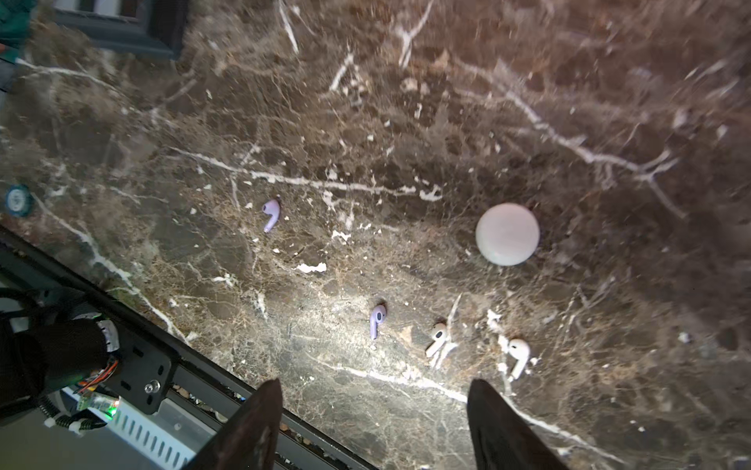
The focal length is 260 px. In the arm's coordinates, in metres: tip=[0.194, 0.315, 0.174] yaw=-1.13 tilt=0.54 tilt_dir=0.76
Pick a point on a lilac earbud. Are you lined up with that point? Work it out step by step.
Lilac earbud: pixel (379, 312)
Spot straight below the gripper: (404, 307)
Gap right in the picture: about -0.023 m
Gap up in the picture: about -0.004 m
Picture right, in the arm's axes = (cos(yaw), sin(yaw)) = (cos(-1.13), sin(-1.13)) = (0.427, -0.904)
Picture up, in the arm's axes = (-sin(yaw), cos(yaw)) = (0.904, 0.427)
Move = gap right * picture right + gap up * picture up = -0.023 * (0.427, -0.904) + (-0.004) * (0.904, 0.427) = (-0.013, 0.019) m
Goal = tip + move = (0.194, 0.315) + (-0.013, 0.019) = (0.181, 0.334) m
Distance to move = sqrt((-0.013)^2 + 0.019^2) = 0.023 m
Lined up (within 0.02 m)? 0.023 >= 0.02, so no
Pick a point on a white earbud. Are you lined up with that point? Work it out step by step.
White earbud: pixel (517, 345)
Spot straight below the gripper: (404, 307)
Gap right in the picture: about 0.099 m
Gap up in the picture: about -0.025 m
Picture right, in the arm's axes = (cos(yaw), sin(yaw)) = (cos(-1.13), sin(-1.13)) = (0.427, -0.904)
Picture up, in the arm's axes = (-sin(yaw), cos(yaw)) = (0.904, 0.427)
Move = gap right * picture right + gap up * picture up = 0.099 * (0.427, -0.904) + (-0.025) * (0.904, 0.427) = (0.020, -0.100) m
Goal = tip + move = (0.194, 0.315) + (0.020, -0.100) = (0.214, 0.215) m
Distance to move = sqrt(0.020^2 + (-0.100)^2) = 0.102 m
Lined up (within 0.02 m)? 0.102 >= 0.02, so no
